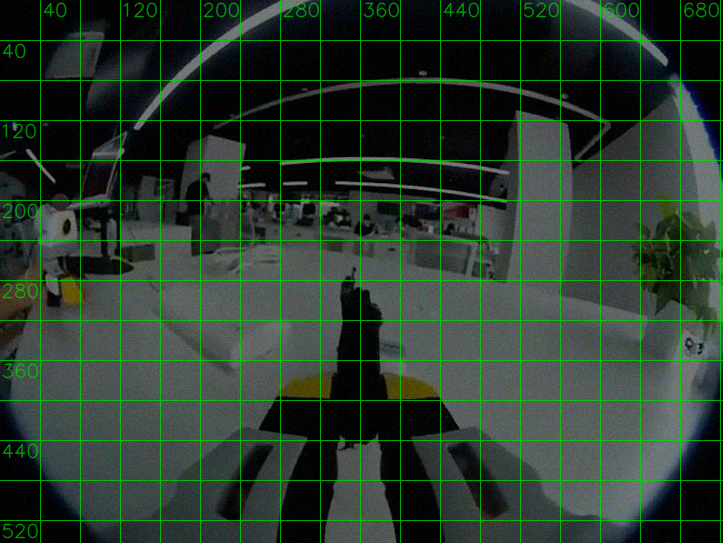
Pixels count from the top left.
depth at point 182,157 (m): 3.71
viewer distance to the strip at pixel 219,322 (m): 0.22
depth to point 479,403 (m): 0.18
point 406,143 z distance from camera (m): 3.93
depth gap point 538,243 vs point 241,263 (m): 1.26
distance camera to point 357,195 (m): 4.85
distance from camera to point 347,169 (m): 4.77
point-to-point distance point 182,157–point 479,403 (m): 5.94
